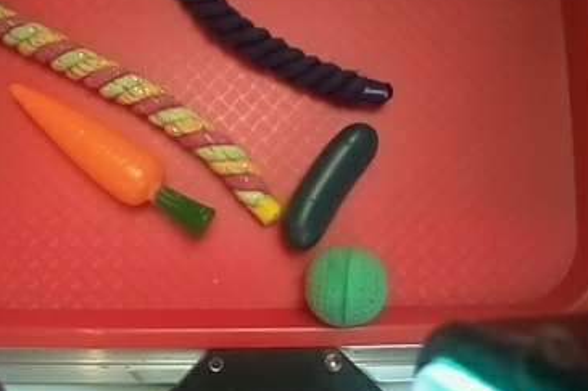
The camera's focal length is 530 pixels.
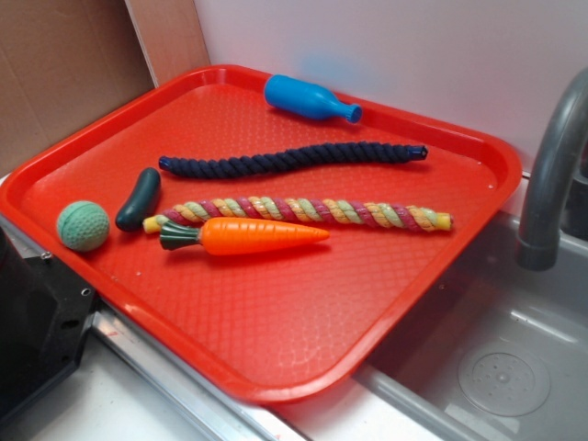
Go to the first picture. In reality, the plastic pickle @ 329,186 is 0.022 m wide.
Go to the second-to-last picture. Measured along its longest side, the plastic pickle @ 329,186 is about 0.071 m.
